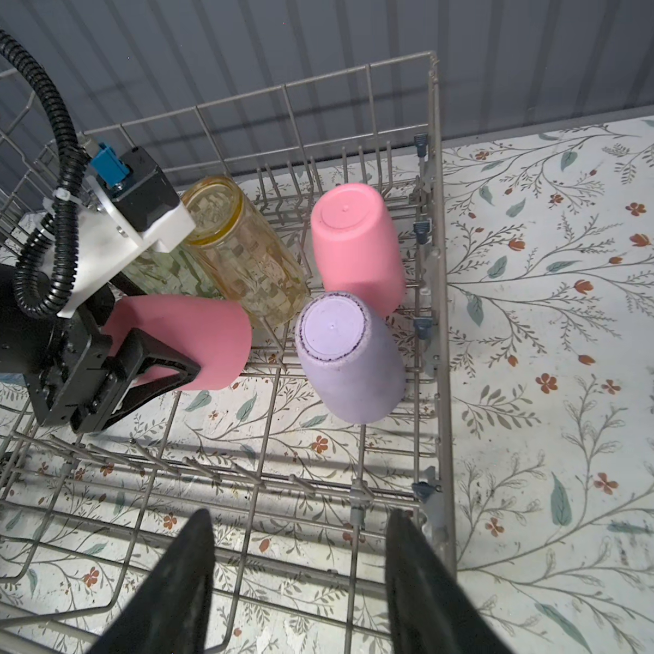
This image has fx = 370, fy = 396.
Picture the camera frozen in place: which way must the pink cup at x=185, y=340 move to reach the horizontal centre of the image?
right
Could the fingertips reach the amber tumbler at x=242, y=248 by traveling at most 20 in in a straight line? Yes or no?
yes
